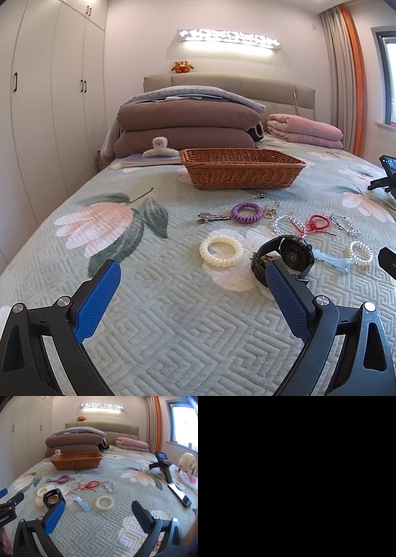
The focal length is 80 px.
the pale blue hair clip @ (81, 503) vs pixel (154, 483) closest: The pale blue hair clip @ (81, 503).
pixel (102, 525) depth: 147 mm.
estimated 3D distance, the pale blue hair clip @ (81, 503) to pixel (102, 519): 71 mm.
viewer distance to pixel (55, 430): 1635 mm.
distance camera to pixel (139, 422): 1692 mm.
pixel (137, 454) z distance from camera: 982 mm.
